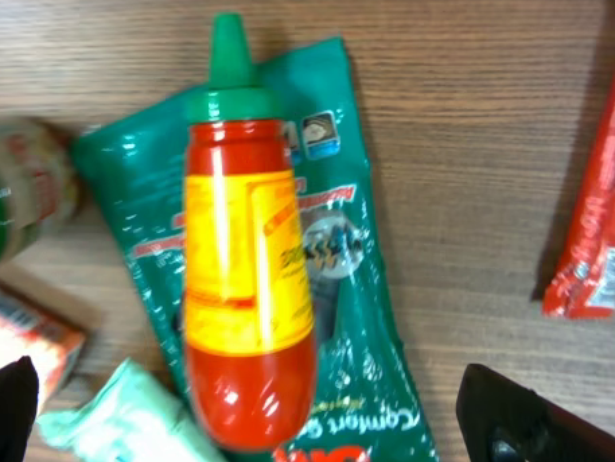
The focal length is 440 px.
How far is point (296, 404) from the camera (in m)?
0.187
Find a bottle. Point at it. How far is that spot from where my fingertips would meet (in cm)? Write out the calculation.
Where the fingertips would meet: pixel (246, 384), depth: about 9.5 cm
Bottle: pixel (246, 314), depth: about 17.3 cm
Forward = object depth - fingertip depth = 17.3 - 9.5 = 7.8 cm
Right of the fingertips: about 0.0 cm
Down from the fingertips: about 0.1 cm
Distance = sqrt(forward^2 + right^2 + down^2) = sqrt(7.8^2 + 0.0^2 + 0.1^2) = 7.8 cm
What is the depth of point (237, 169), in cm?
16.6
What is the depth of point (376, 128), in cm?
20.7
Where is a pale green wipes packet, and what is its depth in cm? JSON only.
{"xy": [133, 429], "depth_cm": 24.1}
